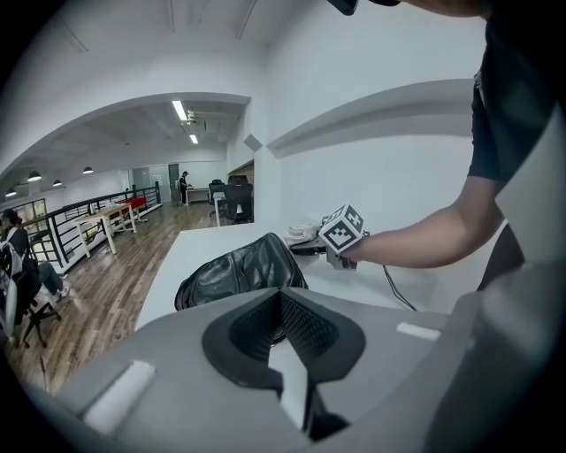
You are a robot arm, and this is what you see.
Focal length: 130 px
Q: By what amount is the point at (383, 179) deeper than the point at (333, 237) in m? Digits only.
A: 0.293
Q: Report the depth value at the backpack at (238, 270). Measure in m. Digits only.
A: 0.359
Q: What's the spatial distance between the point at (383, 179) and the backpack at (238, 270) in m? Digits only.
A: 0.770
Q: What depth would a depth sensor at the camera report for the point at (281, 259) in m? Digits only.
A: 0.285
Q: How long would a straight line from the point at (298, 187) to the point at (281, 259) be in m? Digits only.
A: 1.079
